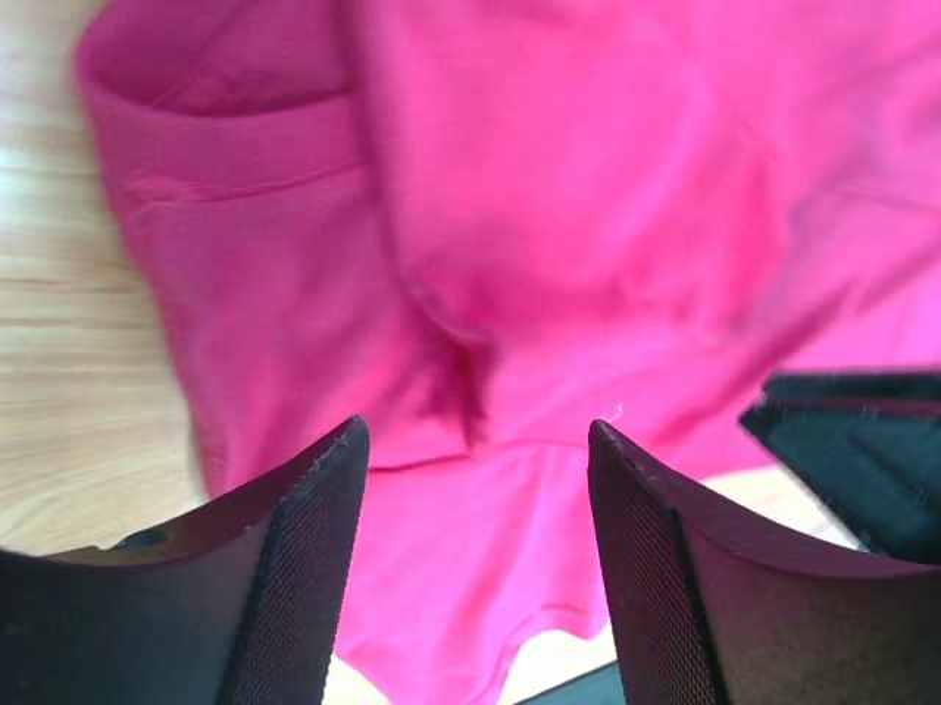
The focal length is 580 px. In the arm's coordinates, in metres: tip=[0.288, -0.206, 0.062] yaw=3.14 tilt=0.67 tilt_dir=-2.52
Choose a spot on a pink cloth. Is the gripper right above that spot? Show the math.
Pink cloth: at (485, 228)
Going straight down, the gripper lands at: (402, 365)
Offset right in the image ≈ 0.029 m
Offset up in the image ≈ 0.041 m
Image right, in the arm's axes = (cos(yaw), sin(yaw)) = (cos(3.14), sin(3.14)) = (-1.000, 0.002)
Image up, in the arm's axes = (-sin(yaw), cos(yaw)) = (-0.002, -1.000)
Move = offset right × image right + offset up × image up = 0.029 × (-1.000, 0.002) + 0.041 × (-0.002, -1.000) = (-0.029, -0.041) m
Target = tip + move = (0.288, -0.206) + (-0.029, -0.041) = (0.259, -0.247) m
Length of the move = √((-0.029)² + (-0.041)²) = 0.050 m
Lined up (within 0.02 m)? 0.050 ≥ 0.02, so no
